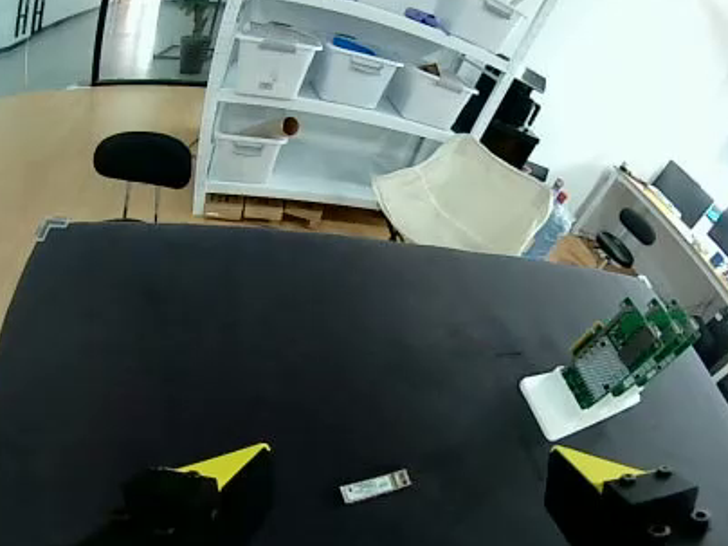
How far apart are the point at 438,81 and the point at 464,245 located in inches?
26.70

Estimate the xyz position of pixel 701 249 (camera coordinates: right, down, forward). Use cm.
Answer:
(238.6, -25.1, 191.5)

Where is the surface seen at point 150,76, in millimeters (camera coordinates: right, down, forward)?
(-1828, -1681, 2517)

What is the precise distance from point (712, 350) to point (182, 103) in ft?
13.23

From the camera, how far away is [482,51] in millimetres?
1285

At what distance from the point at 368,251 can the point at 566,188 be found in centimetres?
267.3

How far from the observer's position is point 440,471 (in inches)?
11.02

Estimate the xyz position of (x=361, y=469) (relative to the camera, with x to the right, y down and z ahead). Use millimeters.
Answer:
(-5, 149, 262)

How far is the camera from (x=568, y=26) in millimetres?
1645

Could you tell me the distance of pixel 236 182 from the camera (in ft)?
4.99

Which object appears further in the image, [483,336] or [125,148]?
[125,148]

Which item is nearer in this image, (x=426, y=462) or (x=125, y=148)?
(x=426, y=462)

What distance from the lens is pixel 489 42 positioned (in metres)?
1.25

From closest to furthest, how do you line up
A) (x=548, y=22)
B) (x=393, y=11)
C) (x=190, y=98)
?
(x=393, y=11)
(x=548, y=22)
(x=190, y=98)

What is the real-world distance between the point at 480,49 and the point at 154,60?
9.580ft

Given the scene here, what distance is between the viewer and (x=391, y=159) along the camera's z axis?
82.55 inches

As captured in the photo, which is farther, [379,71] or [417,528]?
[379,71]

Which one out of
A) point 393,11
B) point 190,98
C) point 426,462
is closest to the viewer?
point 426,462

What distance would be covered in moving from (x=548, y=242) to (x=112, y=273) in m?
2.17

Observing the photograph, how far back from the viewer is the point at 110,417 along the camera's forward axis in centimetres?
22.0

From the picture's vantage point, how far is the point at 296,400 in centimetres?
29.0

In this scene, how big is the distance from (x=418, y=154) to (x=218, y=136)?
114.0 cm

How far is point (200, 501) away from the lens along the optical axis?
63 millimetres
